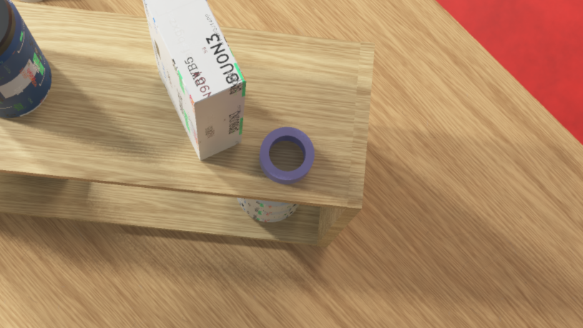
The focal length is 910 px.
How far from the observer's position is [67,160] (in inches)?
31.15

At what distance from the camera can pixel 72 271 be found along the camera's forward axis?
1042 millimetres

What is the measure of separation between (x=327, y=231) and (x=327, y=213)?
2.7 cm

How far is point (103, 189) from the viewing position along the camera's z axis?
1051mm

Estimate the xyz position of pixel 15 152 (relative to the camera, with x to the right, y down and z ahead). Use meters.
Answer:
(-0.239, -0.010, 0.789)

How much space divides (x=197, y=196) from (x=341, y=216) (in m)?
0.258

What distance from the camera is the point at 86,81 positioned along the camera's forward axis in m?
0.807

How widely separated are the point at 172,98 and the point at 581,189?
0.562 m

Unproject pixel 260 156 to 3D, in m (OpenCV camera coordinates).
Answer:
(-0.027, -0.007, 0.787)

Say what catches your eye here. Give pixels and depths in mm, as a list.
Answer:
- box (196, 66): 629 mm

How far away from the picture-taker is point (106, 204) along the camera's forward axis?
41.27 inches

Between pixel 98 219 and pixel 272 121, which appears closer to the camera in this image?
pixel 272 121

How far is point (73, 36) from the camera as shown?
81.5cm

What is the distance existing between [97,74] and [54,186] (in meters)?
0.279

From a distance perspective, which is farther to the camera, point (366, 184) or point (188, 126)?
point (366, 184)

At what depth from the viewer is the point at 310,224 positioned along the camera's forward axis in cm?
106.1

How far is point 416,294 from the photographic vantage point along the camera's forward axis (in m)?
1.066

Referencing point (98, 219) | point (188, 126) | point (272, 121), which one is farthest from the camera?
point (98, 219)
